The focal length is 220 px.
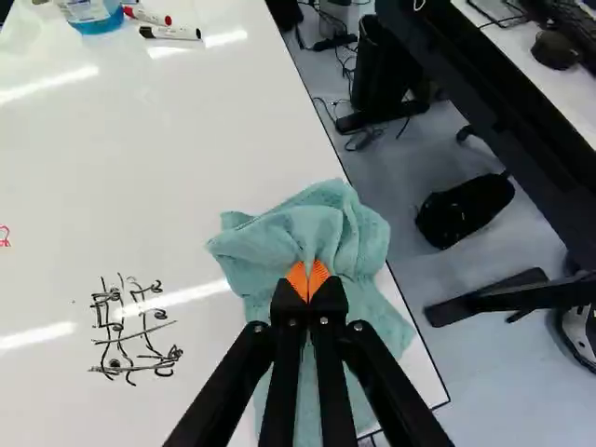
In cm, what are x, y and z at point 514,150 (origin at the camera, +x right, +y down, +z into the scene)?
(44.2, -17.5, 46.6)

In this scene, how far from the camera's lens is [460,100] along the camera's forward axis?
552 mm

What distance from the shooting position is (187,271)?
257 millimetres

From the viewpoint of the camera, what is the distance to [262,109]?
346 mm

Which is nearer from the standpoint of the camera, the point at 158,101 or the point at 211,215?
the point at 211,215

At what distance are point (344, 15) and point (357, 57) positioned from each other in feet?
2.201

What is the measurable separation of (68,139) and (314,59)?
5.628 ft

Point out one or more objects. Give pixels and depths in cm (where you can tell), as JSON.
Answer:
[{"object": "table", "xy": [186, 205], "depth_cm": 28.7}, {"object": "green towel", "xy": [270, 247]}]

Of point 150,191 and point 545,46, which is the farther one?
point 545,46

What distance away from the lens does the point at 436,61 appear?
572 millimetres

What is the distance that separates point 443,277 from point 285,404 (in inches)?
45.21

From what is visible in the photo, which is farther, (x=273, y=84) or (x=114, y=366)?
(x=273, y=84)

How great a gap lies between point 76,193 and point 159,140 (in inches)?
5.17

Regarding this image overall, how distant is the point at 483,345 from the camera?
92.3 cm

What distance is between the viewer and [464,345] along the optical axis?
92.5 cm

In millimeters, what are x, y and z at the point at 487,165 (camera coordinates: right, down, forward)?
(1012, -378, 1237)

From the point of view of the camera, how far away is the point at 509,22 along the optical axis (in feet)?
1.370

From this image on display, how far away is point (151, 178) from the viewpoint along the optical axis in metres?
0.303
